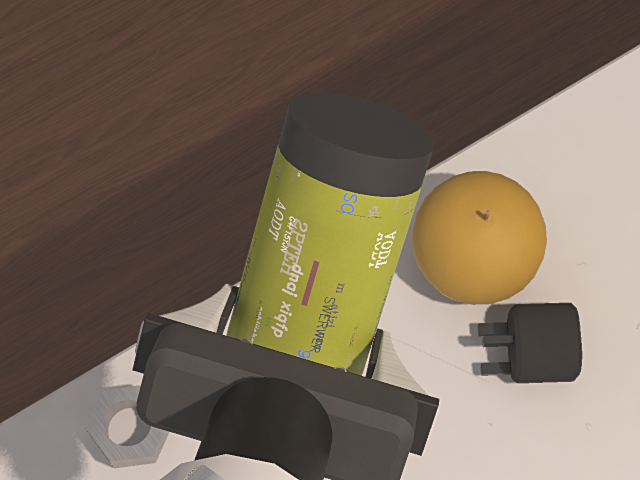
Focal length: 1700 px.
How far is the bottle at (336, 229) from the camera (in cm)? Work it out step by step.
True span: about 5.4 cm
Endpoints: (261, 207), (401, 249)
Apparent span = sqrt((401 - 261)^2 + (249 - 207)^2) = 146 px
Distance = focal length * true span / apparent span = 1700 * 5.4 / 146 = 62.9 cm
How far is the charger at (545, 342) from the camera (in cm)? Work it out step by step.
True span: about 5.2 cm
Endpoints: (482, 345), (581, 341)
Apparent span = sqrt((581 - 482)^2 + (345 - 341)^2) = 99 px
Distance = focal length * true span / apparent span = 1700 * 5.2 / 99 = 89.3 cm
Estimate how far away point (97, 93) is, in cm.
165.9
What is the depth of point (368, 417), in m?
0.57
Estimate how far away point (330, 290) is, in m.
0.61
